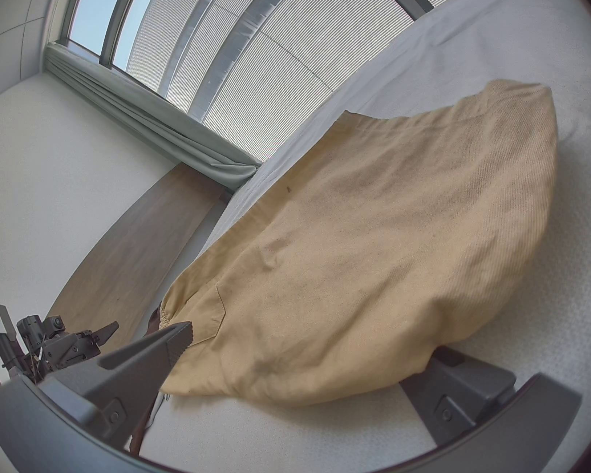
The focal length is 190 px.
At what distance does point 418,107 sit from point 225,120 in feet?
3.949

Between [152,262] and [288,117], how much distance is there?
1094 millimetres

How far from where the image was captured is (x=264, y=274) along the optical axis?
17.8 cm

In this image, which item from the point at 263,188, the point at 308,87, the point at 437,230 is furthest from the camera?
the point at 308,87

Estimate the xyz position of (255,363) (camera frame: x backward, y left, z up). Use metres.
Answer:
(-0.097, 0.022, -0.075)

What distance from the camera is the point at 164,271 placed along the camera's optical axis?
31.47 inches

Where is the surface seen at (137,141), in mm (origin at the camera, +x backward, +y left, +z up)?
(-964, 1112, 673)

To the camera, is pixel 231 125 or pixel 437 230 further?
pixel 231 125

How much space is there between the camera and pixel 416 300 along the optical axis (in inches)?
2.11

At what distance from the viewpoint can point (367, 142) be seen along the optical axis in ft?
0.588

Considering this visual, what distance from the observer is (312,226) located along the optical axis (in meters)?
0.166

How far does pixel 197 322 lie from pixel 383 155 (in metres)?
0.257

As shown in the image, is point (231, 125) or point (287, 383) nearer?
point (287, 383)

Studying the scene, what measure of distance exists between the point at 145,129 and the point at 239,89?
68.9 centimetres

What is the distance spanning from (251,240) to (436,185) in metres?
0.233

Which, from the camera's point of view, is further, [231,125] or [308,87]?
[231,125]

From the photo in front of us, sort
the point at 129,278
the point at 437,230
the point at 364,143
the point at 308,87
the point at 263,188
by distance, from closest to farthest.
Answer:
the point at 437,230
the point at 364,143
the point at 263,188
the point at 129,278
the point at 308,87

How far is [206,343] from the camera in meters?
0.179

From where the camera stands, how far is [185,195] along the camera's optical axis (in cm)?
106.1

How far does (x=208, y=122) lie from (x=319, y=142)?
1.174 metres

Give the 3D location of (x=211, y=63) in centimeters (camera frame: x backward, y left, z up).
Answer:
(-79.1, 47.6, 103.3)

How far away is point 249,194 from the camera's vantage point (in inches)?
25.83

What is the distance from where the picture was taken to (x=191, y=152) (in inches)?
40.31
